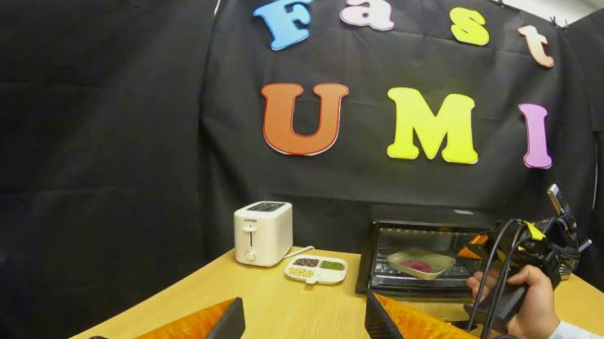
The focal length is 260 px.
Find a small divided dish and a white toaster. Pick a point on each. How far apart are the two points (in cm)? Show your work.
Small divided dish: pixel (310, 269), depth ≈ 61.4 cm
White toaster: pixel (260, 220), depth ≈ 61.5 cm
Difference across the image ≈ 18.4 cm
Depth difference = 61.5 - 61.4 = 0.1 cm
Distance = √(difference across the image² + depth difference²) = √(18.4² + 0.1²) = 18.4 cm
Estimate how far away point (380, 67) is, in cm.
82.8
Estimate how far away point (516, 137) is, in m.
0.718
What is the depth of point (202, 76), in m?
0.802
